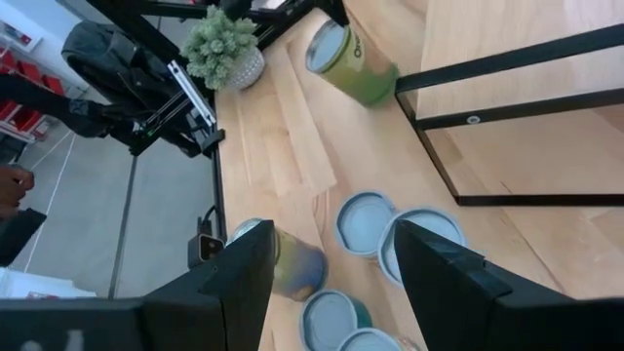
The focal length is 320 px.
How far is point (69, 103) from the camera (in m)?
0.673
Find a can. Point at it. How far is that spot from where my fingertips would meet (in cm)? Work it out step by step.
Where the fingertips would meet: pixel (340, 232), depth ≈ 10.9 cm
Can: pixel (345, 58), depth ≈ 35.5 cm
Ahead = object depth - fingertip depth = 35.5 - 10.9 = 24.6 cm
Right of the fingertips ≈ 3.0 cm
Down from the fingertips ≈ -15.2 cm
Straight-line distance = √(ahead² + right² + down²) = √(24.6² + 3.0² + (-15.2)²) = 29.1 cm
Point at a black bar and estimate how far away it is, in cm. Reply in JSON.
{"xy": [605, 38], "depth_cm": 13.1}
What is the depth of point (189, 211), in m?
1.983
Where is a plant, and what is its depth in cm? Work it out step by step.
Pixel: (221, 39)
Edges: (193, 27), (237, 60)
Apparent size = √((237 - 193)² + (60 - 27)²) = 55 px
Real size ≈ 9.6 cm
Depth = focal length · real size / apparent size = 320 · 9.6 / 55 = 55.9 cm
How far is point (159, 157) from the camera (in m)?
2.566
